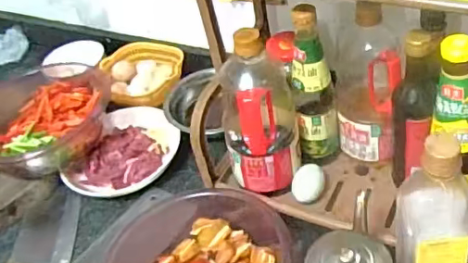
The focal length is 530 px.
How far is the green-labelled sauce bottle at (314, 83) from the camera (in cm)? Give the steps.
Edge pixels: (304, 4), (320, 162)
Physical size: about 22.0 cm
Size in the image = sqrt((320 - 304)^2 + (162 - 4)^2) = 159 px
Depth = focal length * physical size / size in the image = 530 * 22.0 / 159 = 73.3 cm
